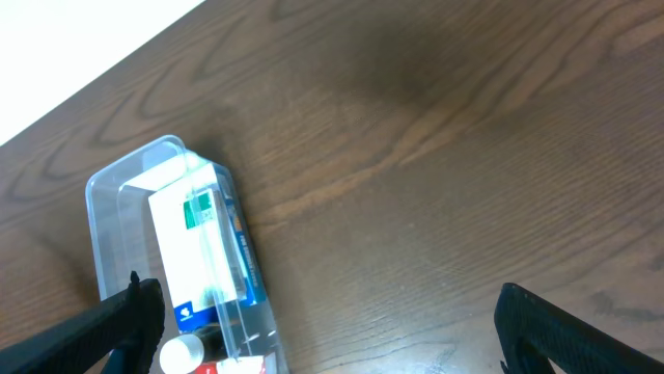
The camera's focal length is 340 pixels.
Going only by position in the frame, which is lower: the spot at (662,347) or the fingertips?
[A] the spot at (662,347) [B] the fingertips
A

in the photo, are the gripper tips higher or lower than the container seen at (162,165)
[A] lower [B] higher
A

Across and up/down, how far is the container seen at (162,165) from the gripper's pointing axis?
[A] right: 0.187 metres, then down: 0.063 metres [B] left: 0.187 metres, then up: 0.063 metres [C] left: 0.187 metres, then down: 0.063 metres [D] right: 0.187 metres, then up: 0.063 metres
C

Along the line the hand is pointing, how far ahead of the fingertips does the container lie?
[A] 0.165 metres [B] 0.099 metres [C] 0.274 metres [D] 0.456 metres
C

